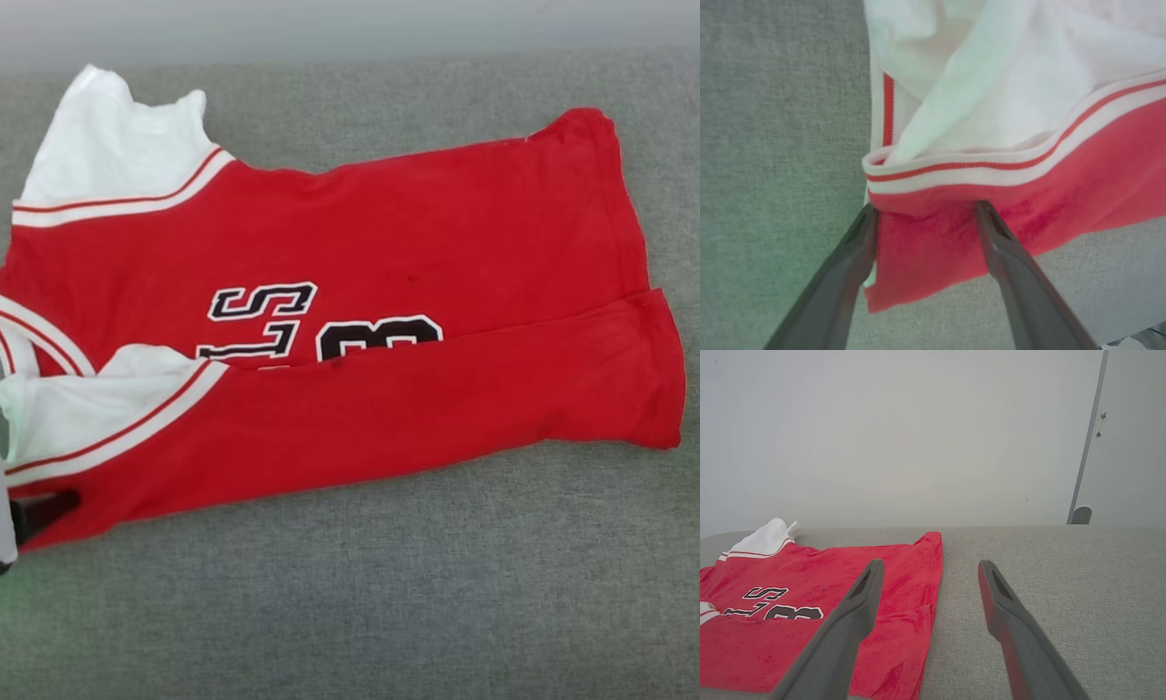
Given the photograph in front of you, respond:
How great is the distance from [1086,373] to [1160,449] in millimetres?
259

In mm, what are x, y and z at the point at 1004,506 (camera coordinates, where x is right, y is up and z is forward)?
(179, 47, 606)

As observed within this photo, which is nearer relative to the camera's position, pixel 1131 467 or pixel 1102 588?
pixel 1102 588

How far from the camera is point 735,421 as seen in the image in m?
0.548

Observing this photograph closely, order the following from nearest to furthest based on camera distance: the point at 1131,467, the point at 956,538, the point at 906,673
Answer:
the point at 906,673 → the point at 956,538 → the point at 1131,467

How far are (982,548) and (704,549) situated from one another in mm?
602

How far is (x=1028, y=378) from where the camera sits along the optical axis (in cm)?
44.8

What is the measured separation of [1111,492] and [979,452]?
347mm

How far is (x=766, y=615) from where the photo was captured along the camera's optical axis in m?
0.307

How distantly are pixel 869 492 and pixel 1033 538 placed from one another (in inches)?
16.26

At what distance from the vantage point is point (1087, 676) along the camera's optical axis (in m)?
0.218

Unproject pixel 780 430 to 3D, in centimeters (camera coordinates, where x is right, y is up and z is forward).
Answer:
(-35.9, 22.3, 55.0)

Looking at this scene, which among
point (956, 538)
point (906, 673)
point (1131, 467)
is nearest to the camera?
point (906, 673)

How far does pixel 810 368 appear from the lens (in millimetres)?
473

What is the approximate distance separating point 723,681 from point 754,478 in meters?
0.546

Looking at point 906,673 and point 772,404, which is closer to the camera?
point 906,673

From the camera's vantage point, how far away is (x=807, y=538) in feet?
1.550

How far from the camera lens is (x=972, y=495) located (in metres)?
0.599

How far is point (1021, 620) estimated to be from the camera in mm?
75

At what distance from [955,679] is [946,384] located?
486mm

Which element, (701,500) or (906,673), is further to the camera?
(701,500)

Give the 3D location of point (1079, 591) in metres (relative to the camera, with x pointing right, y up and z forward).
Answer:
(0.178, -0.081, 0.293)

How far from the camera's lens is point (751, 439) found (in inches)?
22.36
